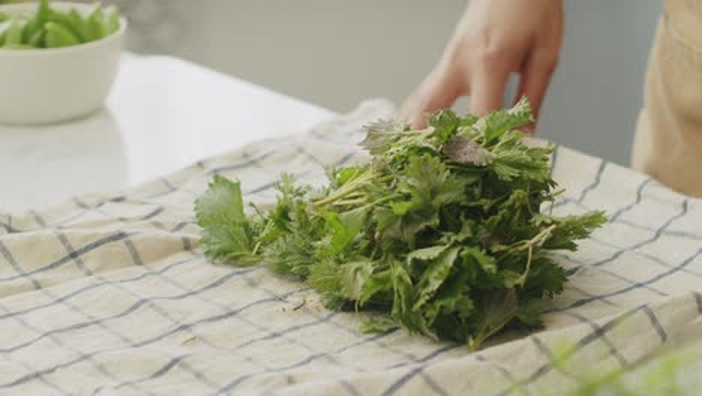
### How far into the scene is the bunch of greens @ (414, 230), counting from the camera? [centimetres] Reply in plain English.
Somewhere near 120 centimetres.

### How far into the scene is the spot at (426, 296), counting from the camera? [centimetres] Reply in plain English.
Somewhere near 118 centimetres.

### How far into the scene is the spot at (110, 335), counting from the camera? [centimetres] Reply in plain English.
Somewhere near 122 centimetres.

